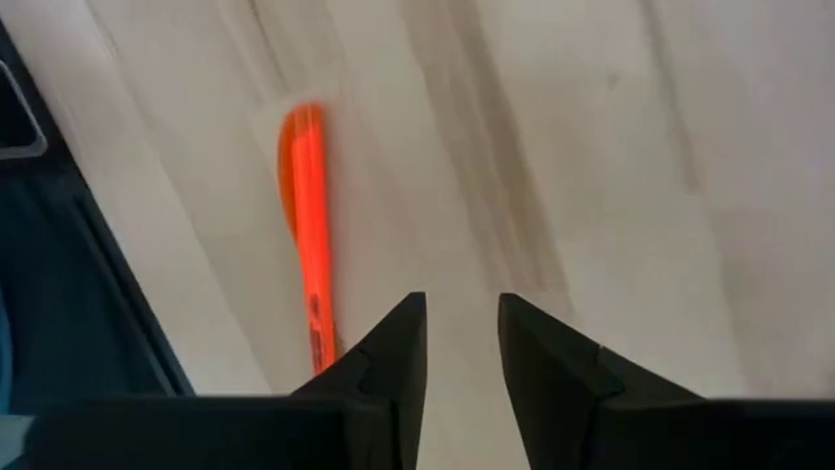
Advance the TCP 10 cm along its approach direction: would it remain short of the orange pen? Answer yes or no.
No.
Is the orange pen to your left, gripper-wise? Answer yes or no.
Yes.
